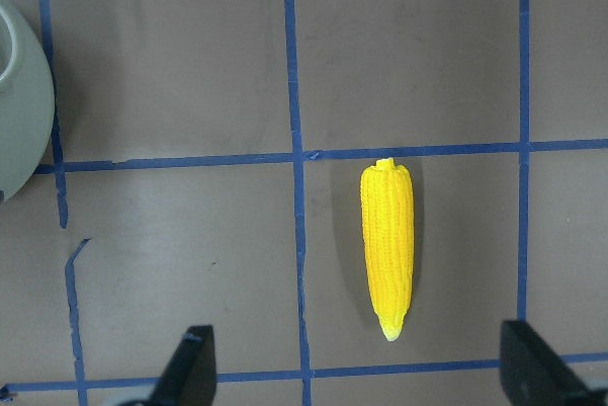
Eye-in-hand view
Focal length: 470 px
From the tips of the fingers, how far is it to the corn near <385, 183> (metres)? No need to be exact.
roughly 0.29 metres
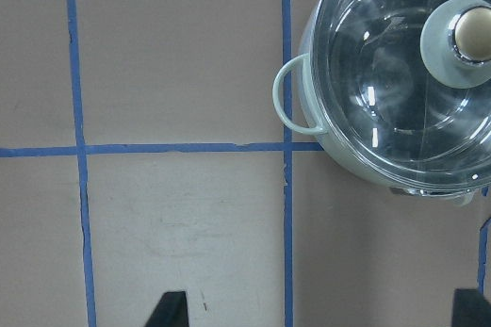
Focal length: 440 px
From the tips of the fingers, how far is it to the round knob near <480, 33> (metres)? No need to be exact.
roughly 0.25 metres
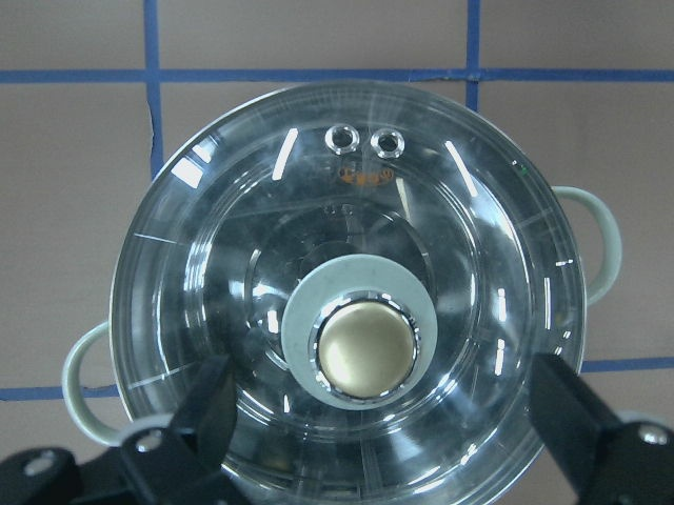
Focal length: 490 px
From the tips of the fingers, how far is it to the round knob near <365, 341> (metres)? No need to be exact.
roughly 0.03 metres
